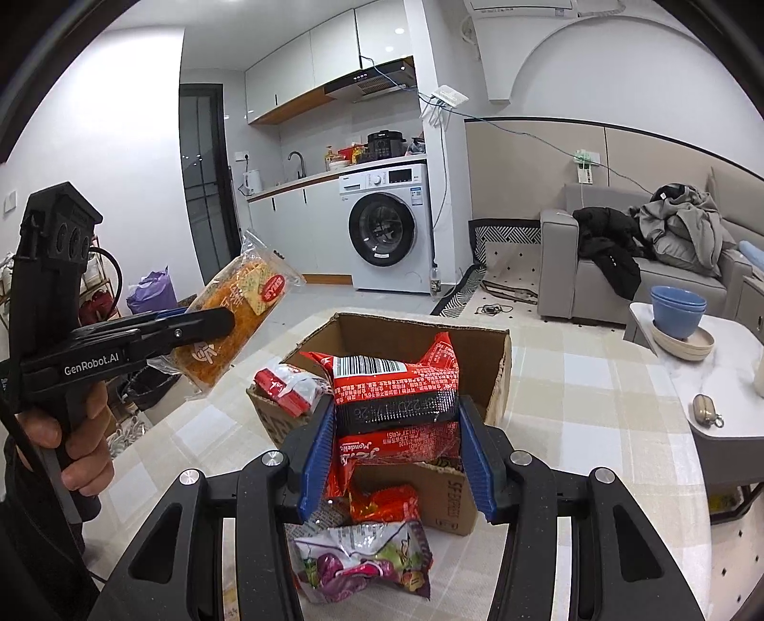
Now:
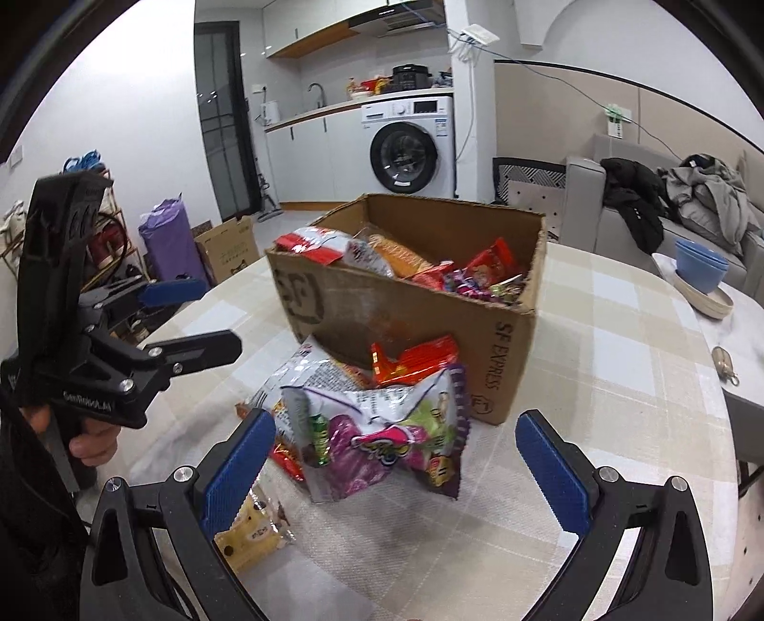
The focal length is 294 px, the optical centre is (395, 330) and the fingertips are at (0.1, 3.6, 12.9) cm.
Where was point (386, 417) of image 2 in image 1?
[363, 552]
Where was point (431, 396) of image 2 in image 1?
[395, 541]
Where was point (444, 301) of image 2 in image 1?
[401, 465]
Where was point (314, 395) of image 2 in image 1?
[303, 544]
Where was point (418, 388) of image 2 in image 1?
[385, 531]
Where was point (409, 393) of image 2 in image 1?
[380, 531]
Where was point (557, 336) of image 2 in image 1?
[525, 437]
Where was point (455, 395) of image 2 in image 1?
[415, 536]
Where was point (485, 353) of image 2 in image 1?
[443, 497]
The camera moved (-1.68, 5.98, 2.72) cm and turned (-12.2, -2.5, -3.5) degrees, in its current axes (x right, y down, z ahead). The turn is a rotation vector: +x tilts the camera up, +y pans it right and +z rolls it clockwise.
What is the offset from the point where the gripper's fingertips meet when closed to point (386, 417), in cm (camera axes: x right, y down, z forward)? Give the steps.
Match in image 1: (363, 552)
Lens distortion: too large to triangulate
Estimated depth ~ 14.1 cm
Right of the camera = (x - centre x) * depth / focal length = (386 - 395) * 14.1 / 294 = -0.4 cm
Down from the camera = (y - centre y) * depth / focal length = (417 - 330) * 14.1 / 294 = 4.2 cm
From the fingertips = (right, down, depth) - fingertips = (-0.4, 4.2, 14.1) - (0.1, 3.6, 12.9) = (-0.5, 0.6, 1.2) cm
Between the fingers? maybe
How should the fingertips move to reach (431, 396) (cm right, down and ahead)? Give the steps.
Match in image 1: (395, 541)
Lens distortion: too large to triangulate
Estimated depth ~ 13.7 cm
Right of the camera = (x - centre x) * depth / focal length = (431 - 395) * 13.7 / 294 = 1.7 cm
Down from the camera = (y - centre y) * depth / focal length = (396 - 330) * 13.7 / 294 = 3.1 cm
From the fingertips = (right, down, depth) - fingertips = (1.7, 3.1, 13.7) - (0.1, 3.6, 12.9) = (1.6, -0.5, 0.8) cm
Between the fingers? maybe
